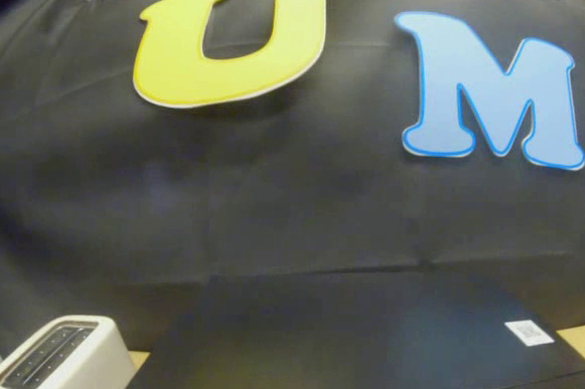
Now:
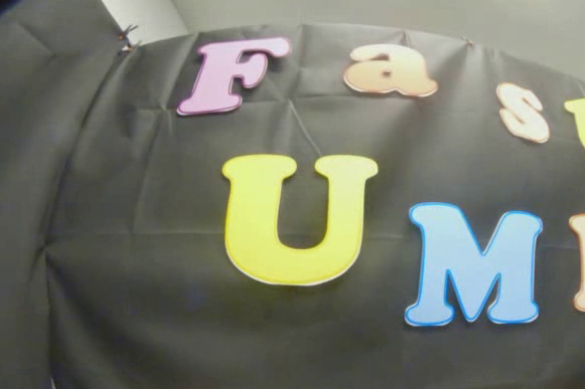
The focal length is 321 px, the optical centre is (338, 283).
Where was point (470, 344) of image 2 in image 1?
[501, 190]
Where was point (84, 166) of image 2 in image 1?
[1, 71]
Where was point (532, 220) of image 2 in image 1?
[560, 54]
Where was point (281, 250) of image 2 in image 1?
[206, 65]
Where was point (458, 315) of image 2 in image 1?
[481, 144]
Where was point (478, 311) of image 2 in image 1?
[509, 143]
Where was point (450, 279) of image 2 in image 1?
[465, 97]
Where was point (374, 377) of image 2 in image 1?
[362, 241]
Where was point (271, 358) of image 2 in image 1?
[202, 223]
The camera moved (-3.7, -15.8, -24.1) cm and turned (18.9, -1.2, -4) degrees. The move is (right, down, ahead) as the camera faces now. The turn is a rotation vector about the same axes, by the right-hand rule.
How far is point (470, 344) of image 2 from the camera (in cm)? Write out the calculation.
Match in image 1: (501, 190)
Lens distortion: too large to triangulate
Depth ≈ 70.9 cm
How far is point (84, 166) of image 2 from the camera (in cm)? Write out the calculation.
Match in image 1: (1, 71)
Lens distortion: too large to triangulate
Depth ≈ 62.5 cm
